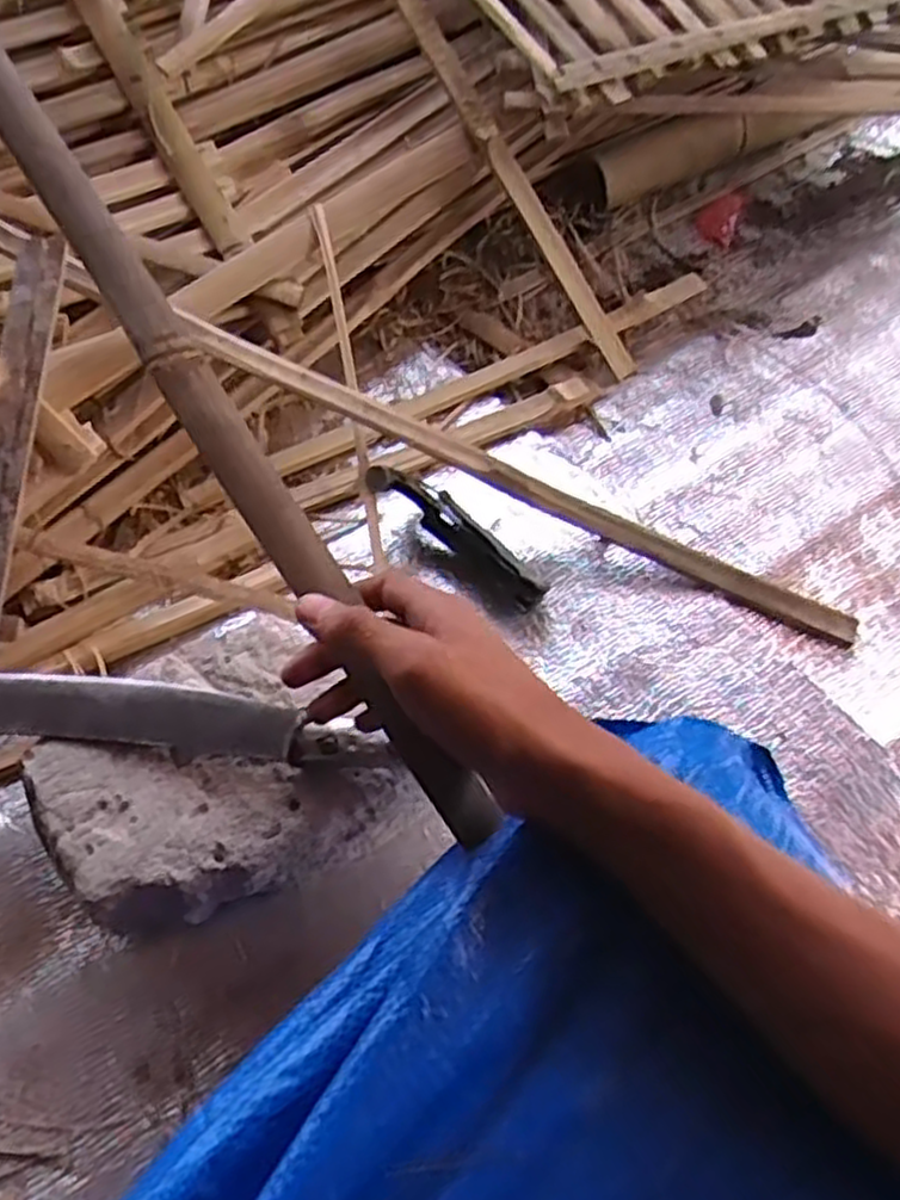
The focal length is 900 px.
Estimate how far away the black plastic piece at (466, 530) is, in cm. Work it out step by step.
Opposite edges: (372, 465), (544, 596)
Physical size: about 16.3 cm
Apparent size = sqrt((544 - 372)^2 + (596 - 465)^2) = 216 px
Depth = focal length * physical size / apparent size = 900 * 16.3 / 216 = 67.9 cm
